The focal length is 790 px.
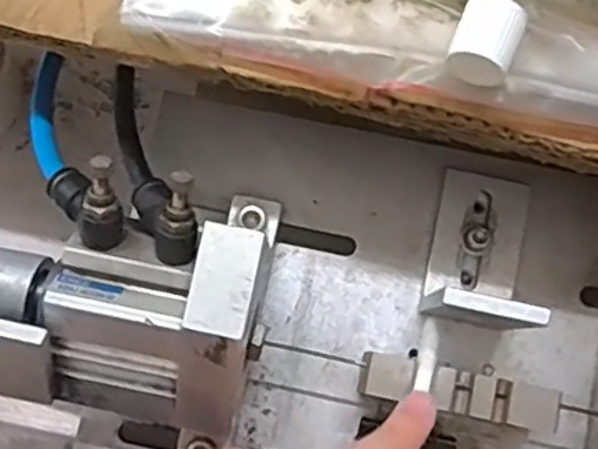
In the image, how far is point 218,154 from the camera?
1.095 feet

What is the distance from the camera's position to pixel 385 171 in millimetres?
334

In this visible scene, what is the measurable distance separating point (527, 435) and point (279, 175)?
14.5cm

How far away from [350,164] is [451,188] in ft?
0.14

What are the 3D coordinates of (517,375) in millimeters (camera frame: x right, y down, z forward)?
(88, 60, 320)

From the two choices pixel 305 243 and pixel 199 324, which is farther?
pixel 305 243

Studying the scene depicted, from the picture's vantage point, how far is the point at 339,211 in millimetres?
331

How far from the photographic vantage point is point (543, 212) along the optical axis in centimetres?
33.3

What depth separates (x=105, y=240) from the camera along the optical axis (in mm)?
274

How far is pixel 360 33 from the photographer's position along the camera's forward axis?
0.809 feet

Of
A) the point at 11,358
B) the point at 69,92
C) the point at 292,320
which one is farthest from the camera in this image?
the point at 69,92

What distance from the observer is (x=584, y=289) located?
32.4 cm

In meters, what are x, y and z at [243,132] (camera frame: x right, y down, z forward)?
(-0.024, -0.039, 0.338)

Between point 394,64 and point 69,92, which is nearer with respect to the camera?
point 394,64

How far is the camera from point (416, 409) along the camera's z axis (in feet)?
0.91

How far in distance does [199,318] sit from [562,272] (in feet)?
0.52

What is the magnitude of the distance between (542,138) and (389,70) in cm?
5.4

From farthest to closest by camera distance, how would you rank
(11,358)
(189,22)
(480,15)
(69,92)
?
(69,92)
(11,358)
(189,22)
(480,15)

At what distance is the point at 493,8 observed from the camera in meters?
0.23

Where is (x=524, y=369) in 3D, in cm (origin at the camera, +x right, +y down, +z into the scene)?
(9.0, 5.8, 32.0)

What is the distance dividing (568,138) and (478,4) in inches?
2.04

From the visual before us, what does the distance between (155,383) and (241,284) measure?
52 mm

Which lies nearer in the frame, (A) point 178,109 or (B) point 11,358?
(B) point 11,358
